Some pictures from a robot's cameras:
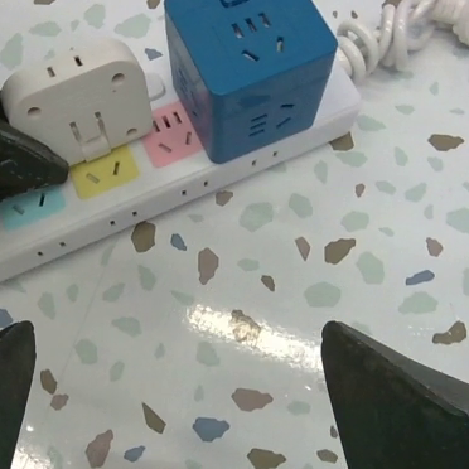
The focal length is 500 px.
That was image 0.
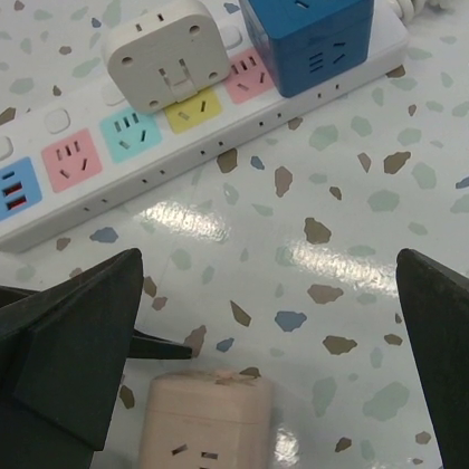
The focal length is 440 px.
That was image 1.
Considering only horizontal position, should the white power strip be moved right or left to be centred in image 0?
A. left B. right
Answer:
B. right
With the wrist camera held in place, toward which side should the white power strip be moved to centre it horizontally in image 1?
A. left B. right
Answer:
B. right
